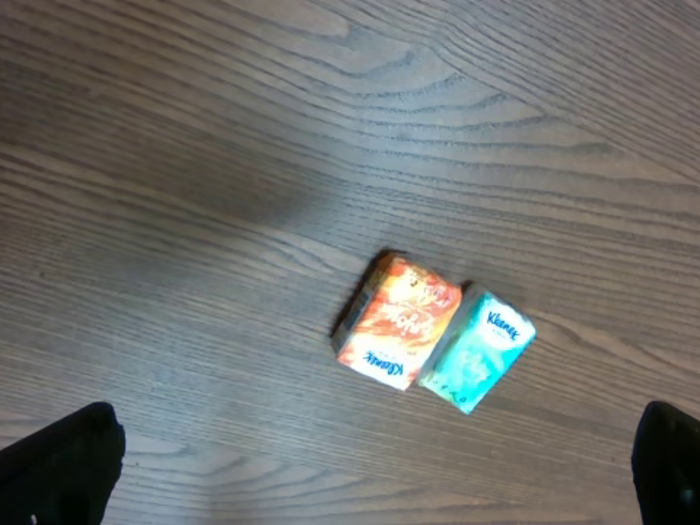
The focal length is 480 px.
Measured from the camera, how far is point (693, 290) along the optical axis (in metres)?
0.352

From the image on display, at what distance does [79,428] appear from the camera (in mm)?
82

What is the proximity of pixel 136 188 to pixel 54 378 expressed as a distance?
0.131 meters

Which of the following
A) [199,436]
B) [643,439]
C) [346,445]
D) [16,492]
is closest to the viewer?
[16,492]

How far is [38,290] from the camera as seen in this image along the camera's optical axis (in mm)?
272

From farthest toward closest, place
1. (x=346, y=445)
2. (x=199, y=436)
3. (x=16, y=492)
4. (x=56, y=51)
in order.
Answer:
(x=346, y=445)
(x=199, y=436)
(x=56, y=51)
(x=16, y=492)

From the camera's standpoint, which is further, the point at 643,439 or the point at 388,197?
the point at 388,197

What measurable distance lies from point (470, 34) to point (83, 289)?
267mm

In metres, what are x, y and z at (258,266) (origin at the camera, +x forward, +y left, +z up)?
(0.289, 0.055, -0.002)

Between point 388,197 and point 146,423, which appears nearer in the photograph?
point 388,197

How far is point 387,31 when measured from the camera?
0.260 m

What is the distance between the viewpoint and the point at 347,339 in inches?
11.29

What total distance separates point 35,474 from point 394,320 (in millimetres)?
228

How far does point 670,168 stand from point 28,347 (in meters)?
0.426

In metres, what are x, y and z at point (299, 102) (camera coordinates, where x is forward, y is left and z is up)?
(0.264, 0.028, 0.089)

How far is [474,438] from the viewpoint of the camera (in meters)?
0.360

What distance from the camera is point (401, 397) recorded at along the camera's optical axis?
0.337 metres

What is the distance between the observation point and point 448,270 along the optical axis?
1.022 ft

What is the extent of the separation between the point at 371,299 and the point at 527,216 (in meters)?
0.119

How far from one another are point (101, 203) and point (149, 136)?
47 mm

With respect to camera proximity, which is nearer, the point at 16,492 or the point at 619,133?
the point at 16,492

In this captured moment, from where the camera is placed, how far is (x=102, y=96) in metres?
0.247

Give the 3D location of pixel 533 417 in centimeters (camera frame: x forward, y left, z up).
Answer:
(36.4, -14.2, -12.0)
